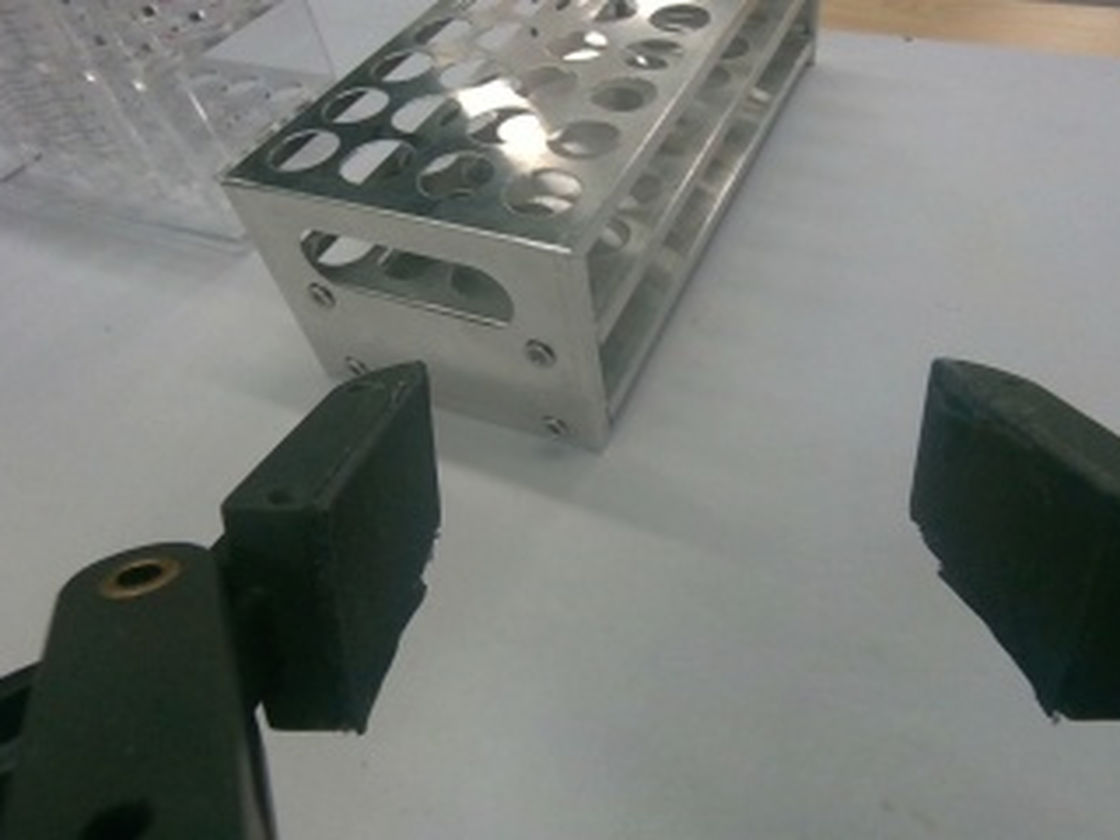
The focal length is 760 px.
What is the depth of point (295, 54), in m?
0.301
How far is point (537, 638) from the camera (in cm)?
18.6
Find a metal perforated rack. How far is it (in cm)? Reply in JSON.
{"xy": [481, 204], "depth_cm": 17.7}
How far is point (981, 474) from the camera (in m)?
0.087
